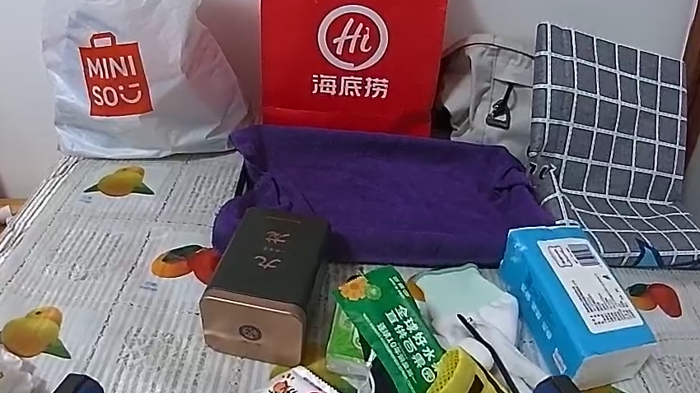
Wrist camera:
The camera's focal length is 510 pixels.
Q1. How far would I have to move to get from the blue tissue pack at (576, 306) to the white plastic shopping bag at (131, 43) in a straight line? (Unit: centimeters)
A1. About 51.1 cm

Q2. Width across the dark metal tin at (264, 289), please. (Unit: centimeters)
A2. About 7.8 cm

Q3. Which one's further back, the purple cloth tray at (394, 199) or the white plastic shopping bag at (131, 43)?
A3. The purple cloth tray

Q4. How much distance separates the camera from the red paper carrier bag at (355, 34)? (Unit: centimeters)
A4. About 58.2 cm

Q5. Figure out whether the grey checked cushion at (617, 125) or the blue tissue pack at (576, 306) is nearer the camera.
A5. The blue tissue pack

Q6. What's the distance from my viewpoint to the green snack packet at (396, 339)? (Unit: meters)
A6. About 0.342 m

